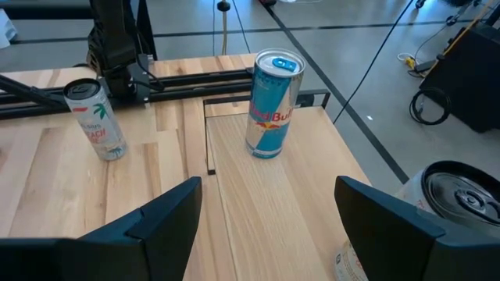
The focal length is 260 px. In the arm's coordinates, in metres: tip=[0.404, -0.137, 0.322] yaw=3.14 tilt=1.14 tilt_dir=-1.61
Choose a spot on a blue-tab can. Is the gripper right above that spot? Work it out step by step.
Blue-tab can: at (278, 67)
Spot straight below the gripper: below the picture
Offset right in the picture: about 0.024 m
Offset up in the picture: about 0.174 m
Picture right, in the arm's axes = (cos(yaw), sin(yaw)) = (cos(3.14), sin(3.14)) = (-1.000, 0.002)
Picture up, in the arm's axes = (-sin(yaw), cos(yaw)) = (-0.002, -1.000)
Move = offset right * picture right + offset up * picture up = 0.024 * (-1.000, 0.002) + 0.174 * (-0.002, -1.000) = (-0.024, -0.174) m
Goal = tip + move = (0.404, -0.137) + (-0.024, -0.174) = (0.380, -0.311) m
Length of the move = sqrt((-0.024)^2 + (-0.174)^2) = 0.176 m
Lined up (within 0.02 m)? 0.176 >= 0.02, so no
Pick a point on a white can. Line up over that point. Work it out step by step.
White can: at (86, 97)
Spot straight below the gripper: below the picture
Offset right in the picture: about -0.248 m
Offset up in the picture: about 0.259 m
Picture right, in the arm's axes = (cos(yaw), sin(yaw)) = (cos(3.14), sin(3.14)) = (-1.000, 0.002)
Picture up, in the arm's axes = (-sin(yaw), cos(yaw)) = (-0.002, -1.000)
Move = offset right * picture right + offset up * picture up = -0.248 * (-1.000, 0.002) + 0.259 * (-0.002, -1.000) = (0.247, -0.259) m
Goal = tip + move = (0.404, -0.137) + (0.247, -0.259) = (0.651, -0.396) m
Length of the move = sqrt(0.247^2 + (-0.259)^2) = 0.358 m
Already lined up (within 0.02 m)? 0.358 >= 0.02, so no
